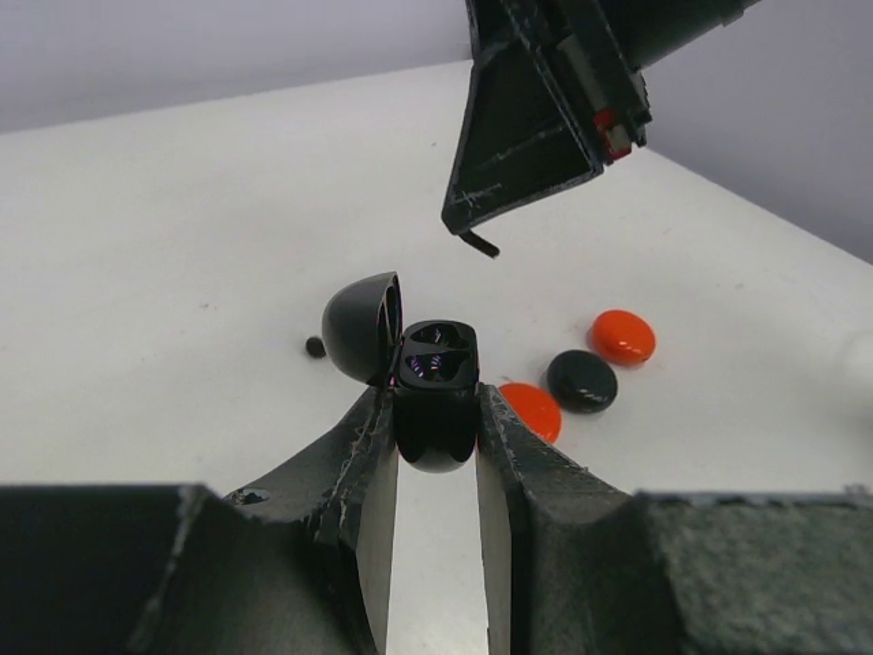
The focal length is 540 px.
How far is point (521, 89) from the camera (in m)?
0.212
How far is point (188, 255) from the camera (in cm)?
40.2
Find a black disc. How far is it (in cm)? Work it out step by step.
Position in the image: (583, 385)
Edge pixels: (547, 382), (617, 382)
Apparent span = 617 - 547 = 70 px
Actual span ~ 4.7 cm
Distance = focal length * actual span / apparent span = 540 * 4.7 / 70 = 36.3 cm
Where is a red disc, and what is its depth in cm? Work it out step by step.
Position in the image: (532, 403)
Edge pixels: (511, 383), (560, 432)
Apparent span = sqrt((560 - 511)**2 + (432 - 383)**2) = 69 px
Actual span ~ 4.2 cm
Distance = focal length * actual span / apparent span = 540 * 4.2 / 69 = 32.9 cm
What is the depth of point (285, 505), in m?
0.069
